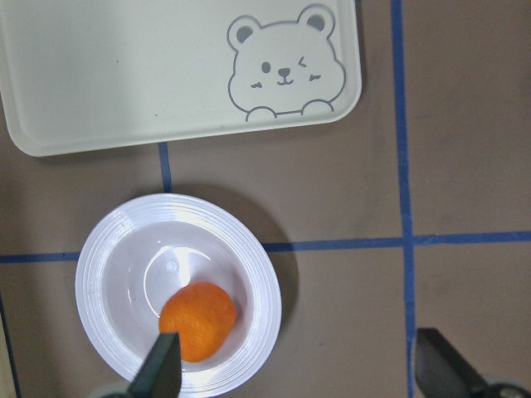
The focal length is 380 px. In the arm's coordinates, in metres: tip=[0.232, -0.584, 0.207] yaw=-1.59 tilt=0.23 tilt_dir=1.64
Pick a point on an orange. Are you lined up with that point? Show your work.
Orange: at (200, 311)
Where the gripper would land: (331, 235)
Gap right in the picture ~ -0.115 m
Gap up in the picture ~ -0.064 m
Picture right, in the arm's axes = (cos(yaw), sin(yaw)) = (cos(-1.59), sin(-1.59)) = (-0.019, -1.000)
Picture up, in the arm's axes = (-sin(yaw), cos(yaw)) = (1.000, -0.019)
Move = gap right * picture right + gap up * picture up = -0.115 * (-0.019, -1.000) + (-0.064) * (1.000, -0.019) = (-0.062, 0.116) m
Target = tip + move = (0.232, -0.584) + (-0.062, 0.116) = (0.170, -0.468) m
Length of the move = sqrt((-0.062)**2 + 0.116**2) = 0.132 m
Lined up (within 0.02 m)? 0.132 >= 0.02, so no
